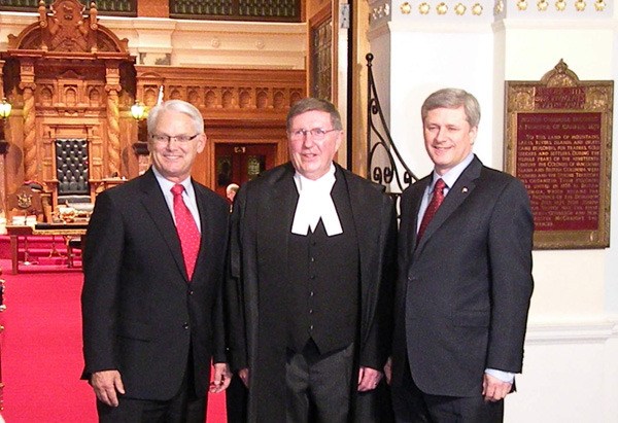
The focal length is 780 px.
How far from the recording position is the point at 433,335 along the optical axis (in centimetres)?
316

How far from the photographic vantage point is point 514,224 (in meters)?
3.06

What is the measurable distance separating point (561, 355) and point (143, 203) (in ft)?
9.94

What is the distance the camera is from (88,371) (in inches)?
122

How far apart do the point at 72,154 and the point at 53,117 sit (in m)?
0.83

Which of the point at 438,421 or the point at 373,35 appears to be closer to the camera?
the point at 438,421

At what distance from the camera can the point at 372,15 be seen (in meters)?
5.18

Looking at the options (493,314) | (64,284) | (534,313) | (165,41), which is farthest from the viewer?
(165,41)

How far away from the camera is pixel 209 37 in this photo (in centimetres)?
1556

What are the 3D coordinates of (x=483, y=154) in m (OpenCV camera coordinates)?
(1.12, -0.36, 4.96)

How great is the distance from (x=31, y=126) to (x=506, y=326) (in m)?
13.6

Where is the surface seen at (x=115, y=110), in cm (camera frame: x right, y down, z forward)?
(-380, -199, 1526)

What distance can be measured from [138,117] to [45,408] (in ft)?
32.9

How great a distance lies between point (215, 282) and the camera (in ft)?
10.8

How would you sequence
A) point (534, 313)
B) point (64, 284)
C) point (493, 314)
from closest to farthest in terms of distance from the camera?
point (493, 314)
point (534, 313)
point (64, 284)

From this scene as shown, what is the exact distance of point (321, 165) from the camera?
3287 mm

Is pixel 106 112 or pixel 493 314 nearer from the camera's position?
pixel 493 314

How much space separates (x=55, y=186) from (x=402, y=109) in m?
11.6

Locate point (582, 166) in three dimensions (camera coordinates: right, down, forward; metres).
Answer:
(1.68, -0.28, 4.75)

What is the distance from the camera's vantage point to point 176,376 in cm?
315

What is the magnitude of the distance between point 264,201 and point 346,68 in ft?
8.01

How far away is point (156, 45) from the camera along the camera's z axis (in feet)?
50.0

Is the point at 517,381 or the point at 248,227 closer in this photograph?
the point at 248,227
